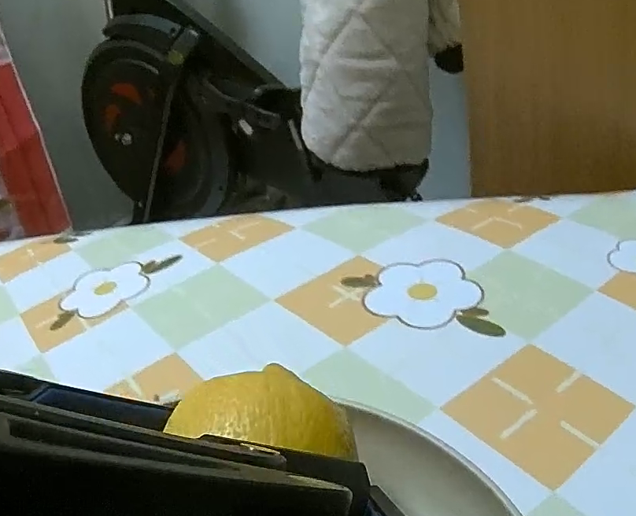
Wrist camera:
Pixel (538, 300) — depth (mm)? 257 mm from the camera.
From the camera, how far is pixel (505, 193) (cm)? Close to 50.3 cm.
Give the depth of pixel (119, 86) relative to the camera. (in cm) It's about 117.5 cm away.
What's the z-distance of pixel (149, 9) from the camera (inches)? It's 41.6 in away.
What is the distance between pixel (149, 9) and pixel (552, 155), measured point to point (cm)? My estimate is 88.9 cm.
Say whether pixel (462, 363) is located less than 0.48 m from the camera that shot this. yes
